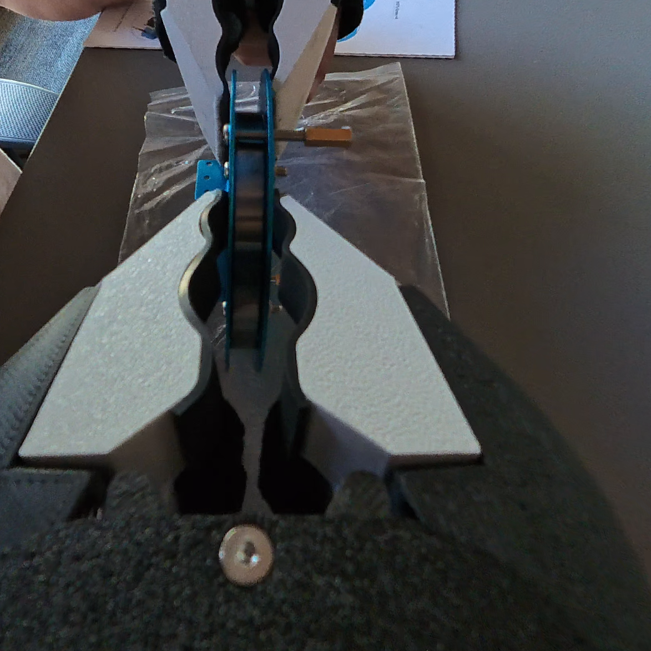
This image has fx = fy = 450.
Q1. Does the surface at 6,188 fall at a range of less than 70 cm from the camera?
(A) No (B) Yes
A1. (B)

Q2. I want to know how far the surface at 114,35 is from the camera.
(A) 46.7 cm (B) 30.7 cm (C) 71.1 cm
A2. (B)

Q3. Estimate the distance between the camera and the surface at 393,12.
(A) 19.8 cm (B) 31.2 cm (C) 8.0 cm (D) 12.6 cm
A3. (B)

Q4. Please report the distance between the lens and the surface at 637,90.
(A) 28.4 cm (B) 3.0 cm (C) 6.3 cm (D) 13.4 cm
A4. (A)

Q5. Work out which of the surface at 187,4 and the surface at 390,423 is closer to the camera.
(A) the surface at 187,4 (B) the surface at 390,423
A5. (B)

Q6. What's the as-the-crow-flies distance from the surface at 390,423 to the surface at 187,4?
(A) 16.6 cm (B) 35.2 cm (C) 7.8 cm (D) 74.7 cm
A6. (A)

